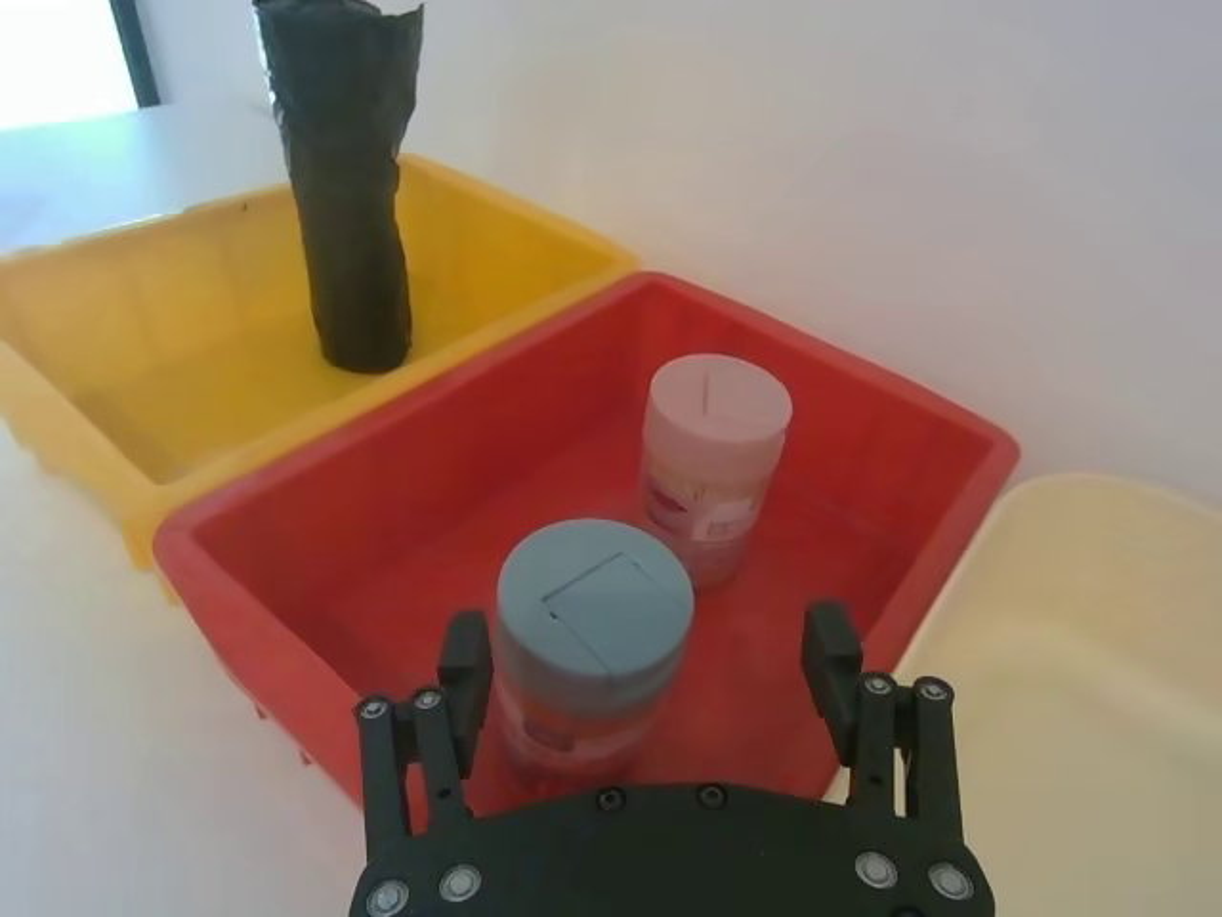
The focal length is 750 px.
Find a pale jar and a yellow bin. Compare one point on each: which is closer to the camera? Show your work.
Pale jar: at (716, 449), depth ≈ 24.7 cm
Yellow bin: at (117, 287), depth ≈ 34.3 cm
Depths: 24.7 < 34.3
Closer to the camera: pale jar
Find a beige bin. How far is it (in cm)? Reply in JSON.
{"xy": [1081, 574], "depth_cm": 27.4}
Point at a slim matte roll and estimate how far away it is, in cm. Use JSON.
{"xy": [346, 191], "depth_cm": 31.1}
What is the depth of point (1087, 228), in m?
0.28
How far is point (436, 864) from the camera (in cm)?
10.4
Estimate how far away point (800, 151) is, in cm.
33.9
